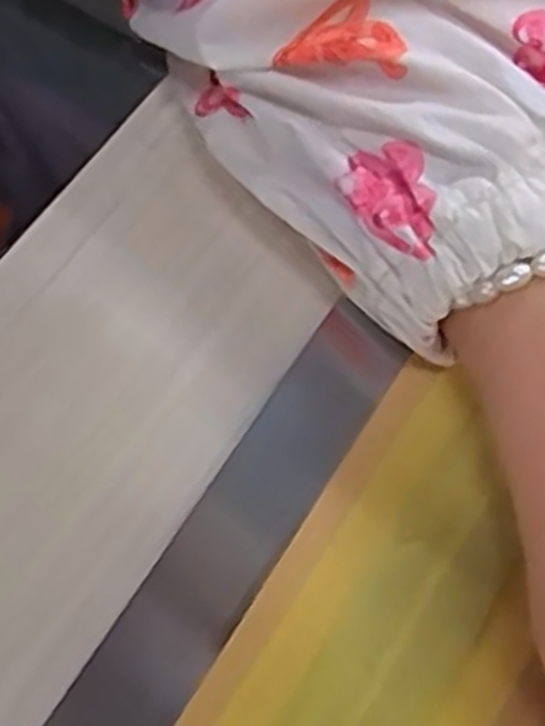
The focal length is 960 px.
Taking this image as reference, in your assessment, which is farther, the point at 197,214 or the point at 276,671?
the point at 197,214

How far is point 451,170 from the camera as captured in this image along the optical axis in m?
0.183

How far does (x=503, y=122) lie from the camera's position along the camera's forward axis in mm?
177

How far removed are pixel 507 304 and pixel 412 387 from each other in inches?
1.96

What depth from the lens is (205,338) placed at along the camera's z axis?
239 millimetres

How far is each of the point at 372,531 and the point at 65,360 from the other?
8.2 cm

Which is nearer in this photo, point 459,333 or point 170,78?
point 459,333

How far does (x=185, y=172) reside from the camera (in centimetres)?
25.1

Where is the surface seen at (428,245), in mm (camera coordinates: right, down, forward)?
(30, -23, 185)

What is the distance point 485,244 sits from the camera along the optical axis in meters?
0.179

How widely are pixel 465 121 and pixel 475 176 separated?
11 mm

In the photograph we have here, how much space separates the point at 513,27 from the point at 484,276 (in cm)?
5.0

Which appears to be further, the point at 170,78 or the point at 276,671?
the point at 170,78

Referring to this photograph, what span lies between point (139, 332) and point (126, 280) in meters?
0.014

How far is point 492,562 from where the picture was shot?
0.706ft

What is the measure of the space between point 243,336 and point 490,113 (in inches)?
3.46

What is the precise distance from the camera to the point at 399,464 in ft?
0.722

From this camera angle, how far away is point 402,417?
0.737ft

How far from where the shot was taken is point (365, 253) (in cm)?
19.8

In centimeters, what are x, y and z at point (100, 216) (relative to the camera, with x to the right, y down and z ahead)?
(-4.4, -3.8, 24.9)

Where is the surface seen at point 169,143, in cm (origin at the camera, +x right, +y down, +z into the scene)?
(-2.8, -5.9, 25.3)
